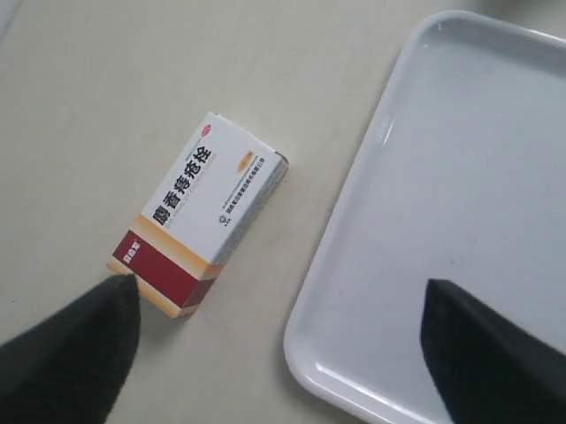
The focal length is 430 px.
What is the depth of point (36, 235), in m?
0.335
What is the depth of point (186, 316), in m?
0.303
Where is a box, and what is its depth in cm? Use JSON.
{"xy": [199, 213], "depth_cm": 27.6}
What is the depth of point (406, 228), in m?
0.282
